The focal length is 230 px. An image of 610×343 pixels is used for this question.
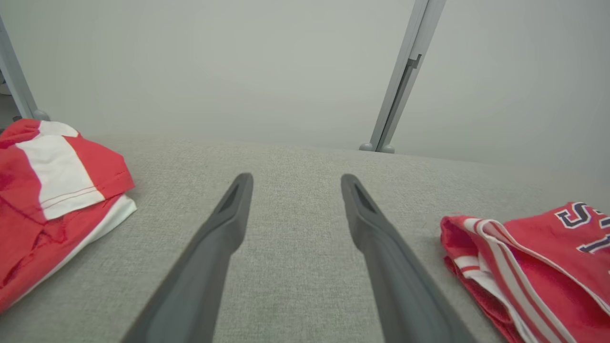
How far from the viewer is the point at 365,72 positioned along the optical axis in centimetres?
59.4

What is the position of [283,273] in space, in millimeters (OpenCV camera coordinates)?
(-17, 89, 191)

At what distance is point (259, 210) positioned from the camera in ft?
0.811

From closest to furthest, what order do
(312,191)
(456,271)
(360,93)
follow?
(456,271)
(312,191)
(360,93)

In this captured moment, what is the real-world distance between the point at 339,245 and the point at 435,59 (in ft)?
1.902

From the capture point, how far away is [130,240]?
201 mm

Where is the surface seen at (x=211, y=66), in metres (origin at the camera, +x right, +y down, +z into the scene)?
(-0.232, -0.249, 0.578)

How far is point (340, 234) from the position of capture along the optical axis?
0.756 feet

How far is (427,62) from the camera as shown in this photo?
0.582 meters

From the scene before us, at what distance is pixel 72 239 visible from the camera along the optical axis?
6.81 inches

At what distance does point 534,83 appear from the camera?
60.9cm

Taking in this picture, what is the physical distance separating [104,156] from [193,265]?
24.2 cm

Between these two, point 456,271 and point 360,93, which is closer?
point 456,271

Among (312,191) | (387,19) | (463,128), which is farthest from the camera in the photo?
(463,128)

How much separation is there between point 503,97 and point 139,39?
96.6 cm

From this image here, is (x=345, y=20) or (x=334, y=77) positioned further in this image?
(x=334, y=77)

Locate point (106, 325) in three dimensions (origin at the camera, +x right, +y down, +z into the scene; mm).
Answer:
(-132, 107, 147)

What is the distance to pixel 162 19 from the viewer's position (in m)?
0.517

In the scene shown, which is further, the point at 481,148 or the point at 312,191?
the point at 481,148

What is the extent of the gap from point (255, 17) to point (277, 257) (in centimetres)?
53.4

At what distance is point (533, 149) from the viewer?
73.1 centimetres

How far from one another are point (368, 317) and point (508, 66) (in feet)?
2.441

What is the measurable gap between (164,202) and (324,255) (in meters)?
0.173
